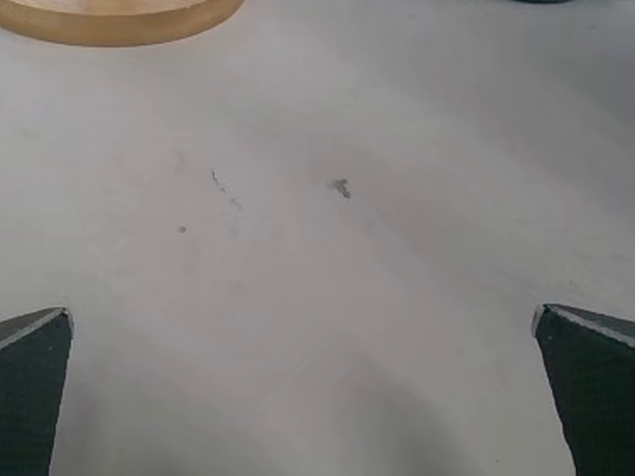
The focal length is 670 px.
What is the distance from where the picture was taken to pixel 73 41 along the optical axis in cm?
25.3

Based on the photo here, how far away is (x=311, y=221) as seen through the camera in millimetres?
193

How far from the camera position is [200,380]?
0.476 ft

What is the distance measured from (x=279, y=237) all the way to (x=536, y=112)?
0.126 m

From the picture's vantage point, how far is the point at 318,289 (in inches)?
6.82

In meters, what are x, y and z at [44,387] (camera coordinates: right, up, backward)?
(-0.037, -0.020, -0.085)

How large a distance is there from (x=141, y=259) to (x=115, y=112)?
0.239ft

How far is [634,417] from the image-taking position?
0.261ft

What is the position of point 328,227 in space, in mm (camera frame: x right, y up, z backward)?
(3, 3, -193)

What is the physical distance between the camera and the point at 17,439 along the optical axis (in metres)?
0.074

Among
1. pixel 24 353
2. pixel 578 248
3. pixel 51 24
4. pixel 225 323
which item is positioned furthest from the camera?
pixel 51 24

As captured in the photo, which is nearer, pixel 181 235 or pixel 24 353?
pixel 24 353

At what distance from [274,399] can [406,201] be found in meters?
0.086

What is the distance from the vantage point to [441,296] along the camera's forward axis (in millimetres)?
179

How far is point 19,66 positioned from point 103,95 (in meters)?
0.037

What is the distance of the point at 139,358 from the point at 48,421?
0.062 metres

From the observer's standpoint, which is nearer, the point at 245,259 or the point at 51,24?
the point at 245,259

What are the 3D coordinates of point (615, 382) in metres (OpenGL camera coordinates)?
(0.036, -0.018, -0.084)

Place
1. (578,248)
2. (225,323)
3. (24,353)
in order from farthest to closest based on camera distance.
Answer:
1. (578,248)
2. (225,323)
3. (24,353)

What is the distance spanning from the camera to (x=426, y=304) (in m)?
0.175

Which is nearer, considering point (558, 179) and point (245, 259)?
point (245, 259)

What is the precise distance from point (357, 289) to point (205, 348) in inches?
1.75

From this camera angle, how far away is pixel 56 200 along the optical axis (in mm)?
183
